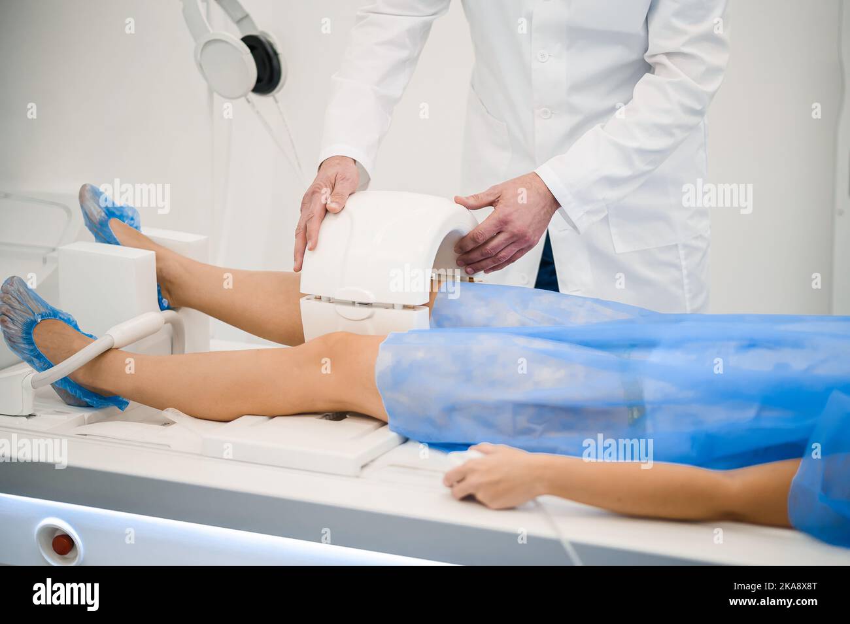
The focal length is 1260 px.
How far is the spot at (607, 36) from me, looking through this camera? [feet]

7.1 feet

How far away does the spot at (44, 46) sit from the point where this was shot? [feet]

8.6 feet

Given the spot at (140, 307) and the spot at (199, 513), return the one closer to the camera.

The spot at (199, 513)

